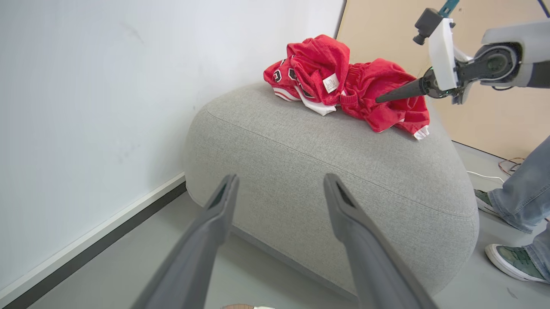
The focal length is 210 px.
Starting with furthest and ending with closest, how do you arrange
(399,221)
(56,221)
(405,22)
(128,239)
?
(405,22) → (128,239) → (56,221) → (399,221)

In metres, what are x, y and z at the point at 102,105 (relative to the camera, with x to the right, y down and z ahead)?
(-0.304, -0.105, 0.363)

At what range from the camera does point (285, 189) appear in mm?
356

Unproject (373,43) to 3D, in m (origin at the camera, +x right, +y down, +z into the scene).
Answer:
(0.653, -0.802, 1.359)

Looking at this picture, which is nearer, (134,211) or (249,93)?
(249,93)

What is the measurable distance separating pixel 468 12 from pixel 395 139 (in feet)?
4.55

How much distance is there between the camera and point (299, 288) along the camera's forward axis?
1.576 ft

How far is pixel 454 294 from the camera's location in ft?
1.78

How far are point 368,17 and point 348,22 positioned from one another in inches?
4.92

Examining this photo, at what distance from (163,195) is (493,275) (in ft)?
3.34

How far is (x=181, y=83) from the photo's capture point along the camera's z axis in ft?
1.63

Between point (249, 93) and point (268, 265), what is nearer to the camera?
point (249, 93)

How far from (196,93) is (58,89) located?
0.953 feet

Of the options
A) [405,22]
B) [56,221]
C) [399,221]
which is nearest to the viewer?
[399,221]

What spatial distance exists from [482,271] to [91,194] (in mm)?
1064

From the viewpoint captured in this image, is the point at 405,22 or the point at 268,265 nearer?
the point at 268,265

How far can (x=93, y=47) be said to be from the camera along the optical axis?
31.6cm

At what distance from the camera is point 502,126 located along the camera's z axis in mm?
1242

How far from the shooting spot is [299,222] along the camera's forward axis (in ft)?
1.20

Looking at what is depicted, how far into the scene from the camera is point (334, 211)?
0.09m

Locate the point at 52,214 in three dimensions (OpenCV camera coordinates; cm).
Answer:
(-39.5, 9.0, 35.3)

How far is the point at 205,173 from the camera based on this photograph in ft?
1.41

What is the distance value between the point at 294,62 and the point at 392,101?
0.19m
